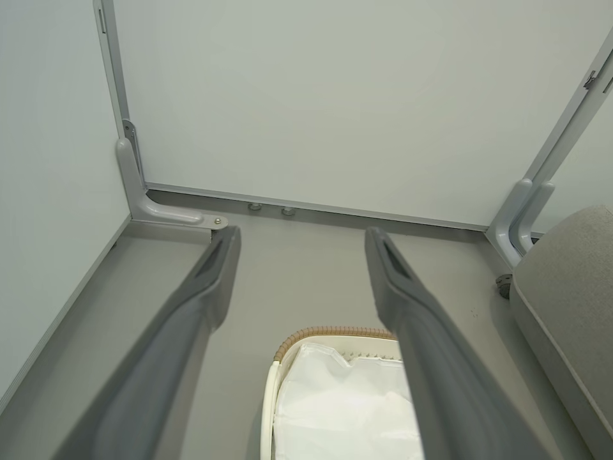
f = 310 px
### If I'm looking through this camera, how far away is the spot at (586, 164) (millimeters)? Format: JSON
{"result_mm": 772}

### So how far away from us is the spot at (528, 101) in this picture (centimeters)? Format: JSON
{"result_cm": 66.8}

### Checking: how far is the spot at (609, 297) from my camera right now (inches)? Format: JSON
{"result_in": 18.5}

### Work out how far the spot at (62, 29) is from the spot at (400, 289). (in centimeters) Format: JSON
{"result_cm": 53.7}

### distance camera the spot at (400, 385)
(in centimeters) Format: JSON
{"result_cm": 49.8}

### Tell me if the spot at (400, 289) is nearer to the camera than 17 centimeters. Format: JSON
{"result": true}

